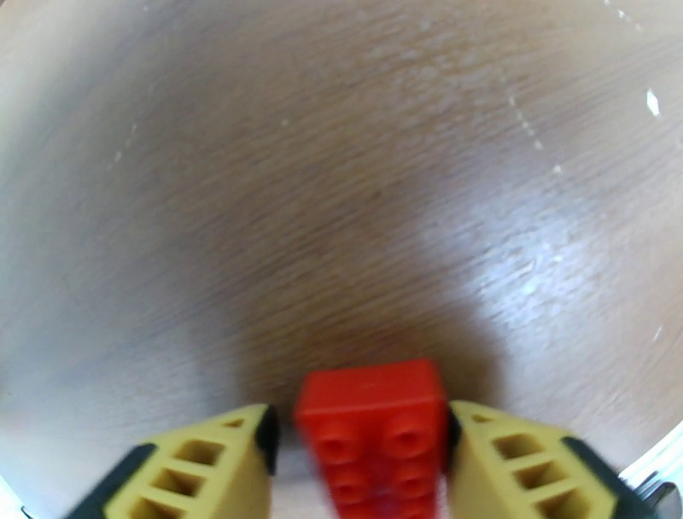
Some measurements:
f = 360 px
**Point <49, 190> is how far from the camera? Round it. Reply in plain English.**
From the viewpoint of this photo, point <49, 190> is 8 centimetres away.

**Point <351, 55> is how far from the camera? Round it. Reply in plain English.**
From the viewpoint of this photo, point <351, 55> is 7 centimetres away.

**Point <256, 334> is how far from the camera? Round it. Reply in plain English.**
From the viewpoint of this photo, point <256, 334> is 9 centimetres away.

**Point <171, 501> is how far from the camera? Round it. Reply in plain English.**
From the viewpoint of this photo, point <171, 501> is 4 centimetres away.

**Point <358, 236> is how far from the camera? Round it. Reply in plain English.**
From the viewpoint of this photo, point <358, 236> is 8 centimetres away.

